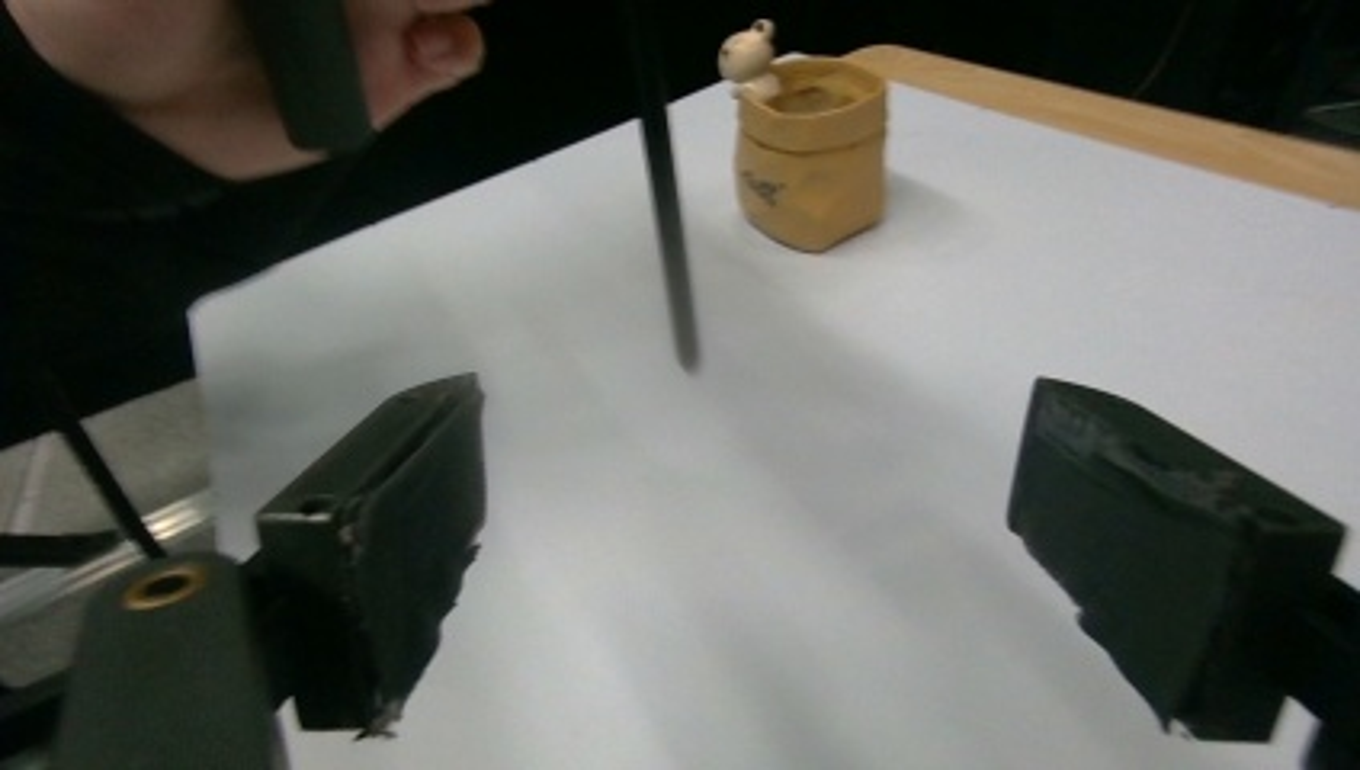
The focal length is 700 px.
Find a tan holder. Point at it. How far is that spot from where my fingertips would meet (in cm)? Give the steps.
Where the fingertips would meet: at (733, 438), depth ≈ 11.2 cm
Tan holder: at (813, 155), depth ≈ 33.2 cm
Ahead = object depth - fingertip depth = 33.2 - 11.2 = 22.0 cm
Right of the fingertips ≈ 5.6 cm
Down from the fingertips ≈ -11.9 cm
Straight-line distance = √(ahead² + right² + down²) = √(22.0² + 5.6² + (-11.9)²) = 25.6 cm
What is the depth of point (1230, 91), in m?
1.338
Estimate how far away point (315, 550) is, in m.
0.065
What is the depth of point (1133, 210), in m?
0.349
